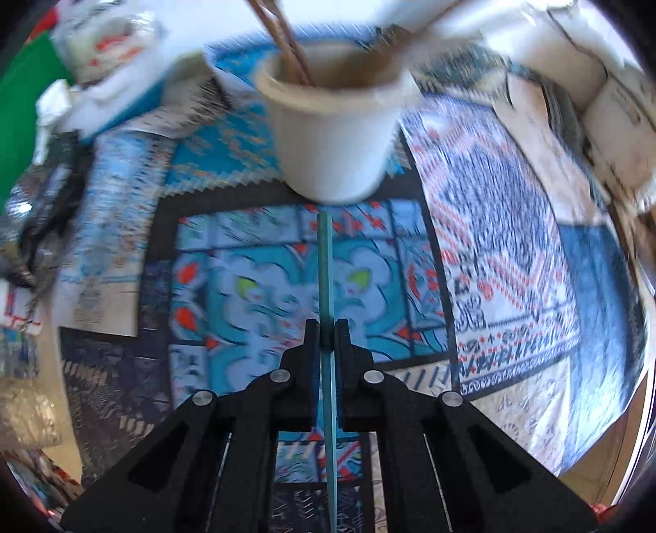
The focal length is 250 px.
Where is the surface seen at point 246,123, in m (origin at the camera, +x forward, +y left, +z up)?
(0.219, 0.084, 0.143)

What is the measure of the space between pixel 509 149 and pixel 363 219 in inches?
9.04

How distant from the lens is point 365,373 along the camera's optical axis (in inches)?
3.05

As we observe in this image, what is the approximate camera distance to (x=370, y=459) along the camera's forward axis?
0.127 meters

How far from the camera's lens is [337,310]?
161 mm

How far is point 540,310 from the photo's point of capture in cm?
16.3

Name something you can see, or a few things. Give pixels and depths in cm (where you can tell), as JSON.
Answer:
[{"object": "thin teal chopstick", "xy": [324, 262]}, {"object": "white ceramic utensil holder", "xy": [332, 131], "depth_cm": 11.7}]

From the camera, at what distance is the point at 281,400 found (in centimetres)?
7.0

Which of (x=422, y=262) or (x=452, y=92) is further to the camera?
(x=452, y=92)

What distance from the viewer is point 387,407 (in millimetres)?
64

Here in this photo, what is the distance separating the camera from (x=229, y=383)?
142 mm

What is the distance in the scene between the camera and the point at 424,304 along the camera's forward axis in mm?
163

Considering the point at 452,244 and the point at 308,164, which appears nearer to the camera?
the point at 308,164

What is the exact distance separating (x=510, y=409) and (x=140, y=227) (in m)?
0.349

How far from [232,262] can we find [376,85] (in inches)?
6.04

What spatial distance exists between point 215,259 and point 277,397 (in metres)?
0.128

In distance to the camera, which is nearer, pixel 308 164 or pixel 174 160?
pixel 308 164

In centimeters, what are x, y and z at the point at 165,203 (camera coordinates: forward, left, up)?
(18.6, 14.5, 5.4)
